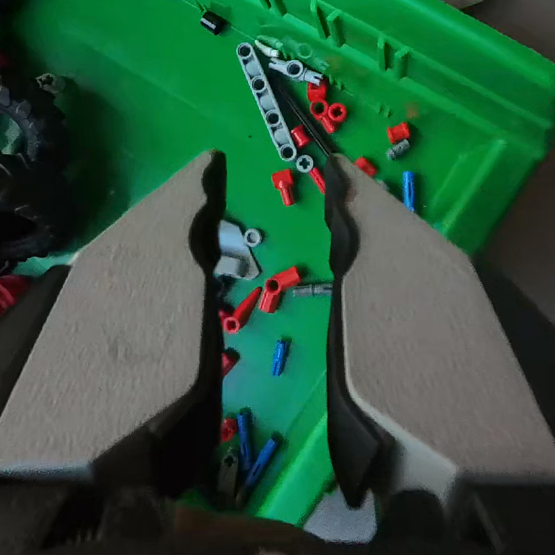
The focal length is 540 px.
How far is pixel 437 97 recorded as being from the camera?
0.17m

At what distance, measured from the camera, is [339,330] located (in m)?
0.08

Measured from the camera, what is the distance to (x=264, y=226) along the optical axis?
0.24 meters

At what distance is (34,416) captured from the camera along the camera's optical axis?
0.07 meters

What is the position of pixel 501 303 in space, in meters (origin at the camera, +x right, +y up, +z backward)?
(0.036, -0.003, -0.088)

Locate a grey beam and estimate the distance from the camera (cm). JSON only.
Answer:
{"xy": [264, 98], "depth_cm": 22.6}

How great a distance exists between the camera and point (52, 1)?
0.809 feet

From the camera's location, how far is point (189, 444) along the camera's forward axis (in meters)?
0.07

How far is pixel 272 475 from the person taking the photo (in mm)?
247

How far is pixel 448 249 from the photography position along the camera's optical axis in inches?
3.87
